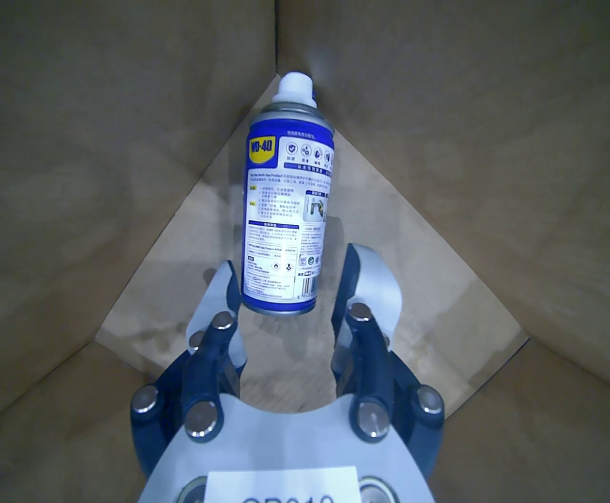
Question: How far back is point <247, 318> relative to point <389, 390>, as seen by the camera? Use cm. Just the number.
Answer: 11.5

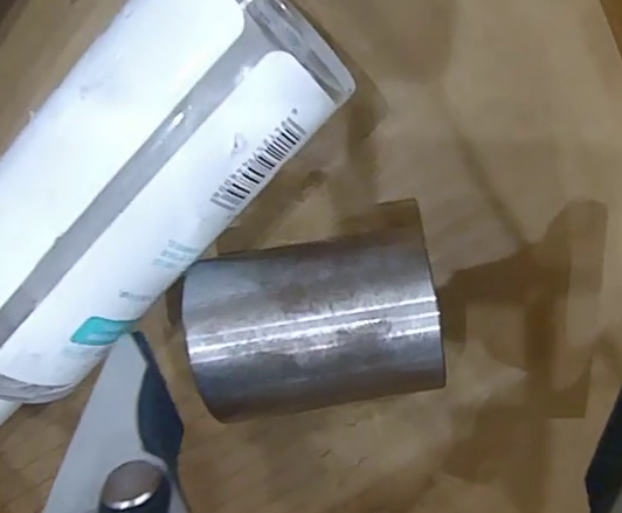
Question: How far back is point <423, 132> relative to point <99, 201>, as seen by the camera? Use cm. Just the number.
Answer: 2.3

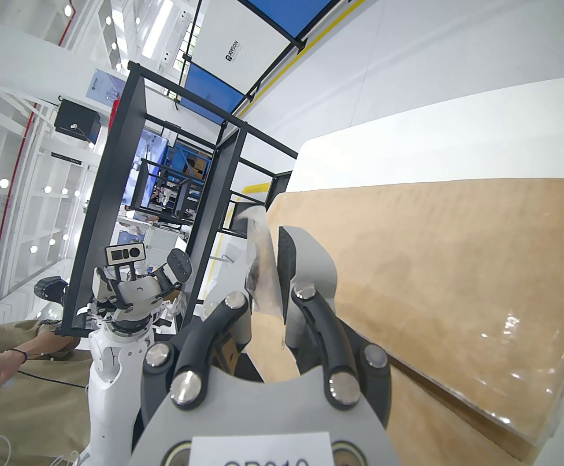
Question: How far back is point <309, 163> relative to point <98, 302>, as seen by the camera? Use cm. Just the number.
Answer: 30.9

